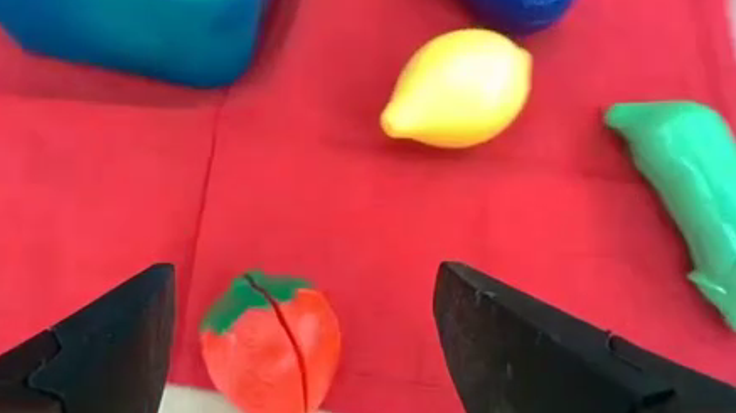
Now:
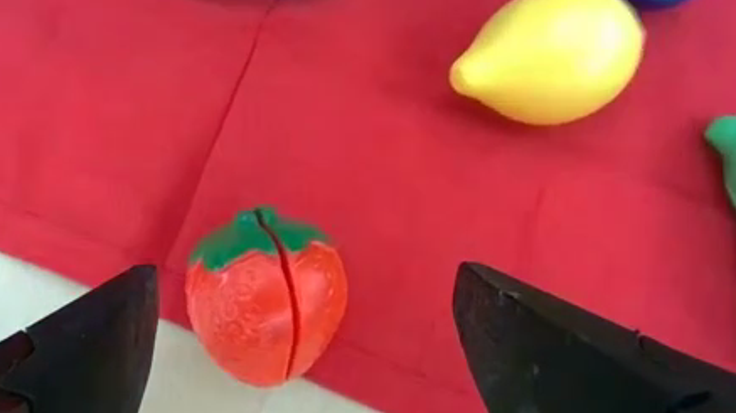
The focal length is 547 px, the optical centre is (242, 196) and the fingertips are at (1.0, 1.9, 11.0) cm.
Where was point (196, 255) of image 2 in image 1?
[204, 325]
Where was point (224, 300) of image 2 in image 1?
[236, 356]
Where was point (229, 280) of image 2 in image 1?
[237, 338]
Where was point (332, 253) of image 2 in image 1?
[318, 295]
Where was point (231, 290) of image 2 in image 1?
[239, 345]
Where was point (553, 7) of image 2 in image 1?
[449, 53]
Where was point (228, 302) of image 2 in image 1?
[239, 357]
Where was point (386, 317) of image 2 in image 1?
[379, 340]
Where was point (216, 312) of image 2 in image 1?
[232, 368]
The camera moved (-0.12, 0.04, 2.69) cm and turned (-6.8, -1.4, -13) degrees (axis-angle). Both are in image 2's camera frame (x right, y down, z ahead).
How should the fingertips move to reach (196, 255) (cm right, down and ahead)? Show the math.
Match in image 1: (204, 325)
Lens distortion: small
Corrected for the turn = (204, 325) rotated by (6.8, 1.4, 13) degrees = (198, 248)
Disparity in y = 248 - 255 = -7 px, too small to triangulate
Depth: about 14.5 cm
Right of the camera = (x - centre x) * depth / focal length = (196 - 242) * 14.5 / 547 = -1.2 cm
Down from the camera = (y - centre y) * depth / focal length = (255 - 196) * 14.5 / 547 = 1.6 cm
Offset = (right, down, depth) - fingertips = (-1.2, 1.6, 14.5) - (1.0, 1.9, 11.0) = (-2.2, -0.3, 3.5) cm
Between the fingers? no
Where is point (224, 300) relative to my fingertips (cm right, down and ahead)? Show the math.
Match in image 1: (236, 356)
Lens distortion: small
Corrected for the turn = (236, 356) rotated by (6.8, 1.4, 13) degrees = (222, 284)
Disparity in y = 284 - 300 = -16 px
Pixels from centre = 284 - 196 = 88 px
Depth = (focal length * move down - pixels from centre * move ahead) / disparity = (547 * 0.04 - 88 * 2.69) / (-16) = (21.88 - 236.72) / (-16) = -214.84 / (-16) = 13.4 cm
Right of the camera = (x - centre x) * depth / focal length = (224 - 242) * 13.4 / 547 = -0.4 cm
Down from the camera = (y - centre y) * depth / focal length = (300 - 196) * 13.4 / 547 = 2.5 cm
Offset = (right, down, depth) - fingertips = (-0.4, 2.5, 13.4) - (1.0, 1.9, 11.0) = (-1.4, 0.6, 2.4) cm
Between the fingers? no
